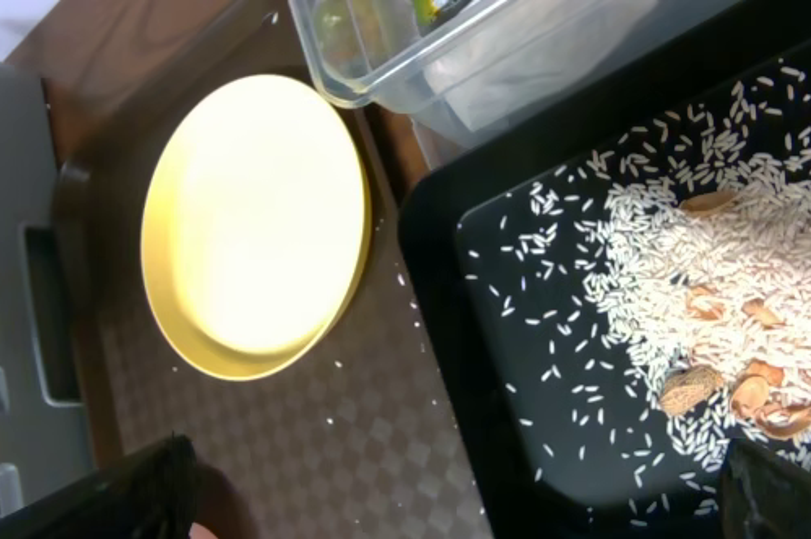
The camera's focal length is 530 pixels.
(1) I want a half-size crop that excludes the yellow plate at [255, 216]. Which half do I discard, left or right?
Solution: Left
(2) Which vertical rule-of-thirds line is the yellow plate at [255, 216] farther from: right or left?
Solution: Right
